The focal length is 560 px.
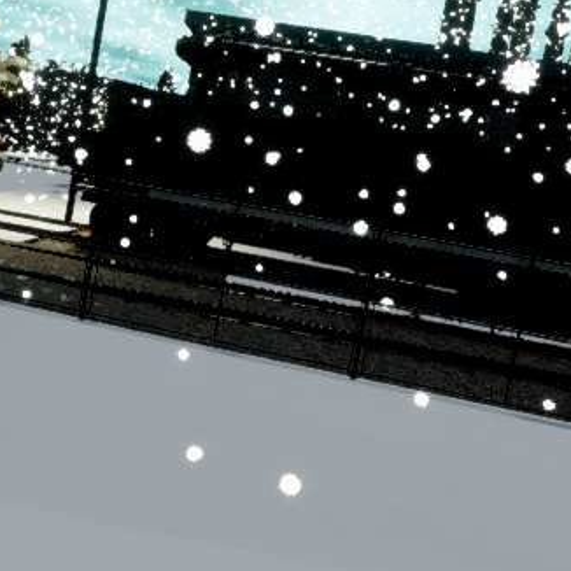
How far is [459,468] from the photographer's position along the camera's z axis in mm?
6522

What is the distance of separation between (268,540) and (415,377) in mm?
4379

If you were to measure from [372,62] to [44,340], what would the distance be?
25194 mm

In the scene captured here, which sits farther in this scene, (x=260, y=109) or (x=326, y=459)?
(x=260, y=109)

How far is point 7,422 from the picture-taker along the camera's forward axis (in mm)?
5646

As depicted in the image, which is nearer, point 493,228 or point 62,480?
point 62,480

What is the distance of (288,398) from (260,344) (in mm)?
1714

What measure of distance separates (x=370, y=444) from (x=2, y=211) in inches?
540

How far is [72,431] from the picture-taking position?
576cm

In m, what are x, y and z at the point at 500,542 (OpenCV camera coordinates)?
(1.90, 2.24, 5.78)

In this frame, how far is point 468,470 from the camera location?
653cm

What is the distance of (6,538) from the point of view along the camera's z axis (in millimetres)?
3666

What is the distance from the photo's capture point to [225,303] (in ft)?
35.0

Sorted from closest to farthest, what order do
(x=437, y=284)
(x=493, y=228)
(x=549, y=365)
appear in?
(x=493, y=228)
(x=549, y=365)
(x=437, y=284)

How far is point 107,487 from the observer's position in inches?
204

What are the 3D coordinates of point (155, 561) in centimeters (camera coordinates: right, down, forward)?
(-85, 169, 382)

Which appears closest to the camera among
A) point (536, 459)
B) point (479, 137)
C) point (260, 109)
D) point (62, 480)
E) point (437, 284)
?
point (62, 480)

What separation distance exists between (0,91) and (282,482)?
18.7m

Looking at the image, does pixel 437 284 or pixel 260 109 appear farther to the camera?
pixel 437 284

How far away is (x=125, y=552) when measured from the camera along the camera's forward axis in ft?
12.5

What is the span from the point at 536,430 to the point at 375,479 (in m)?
3.09

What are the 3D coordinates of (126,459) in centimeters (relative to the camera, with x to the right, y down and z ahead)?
(-155, 162, 563)

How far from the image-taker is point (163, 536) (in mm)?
4060
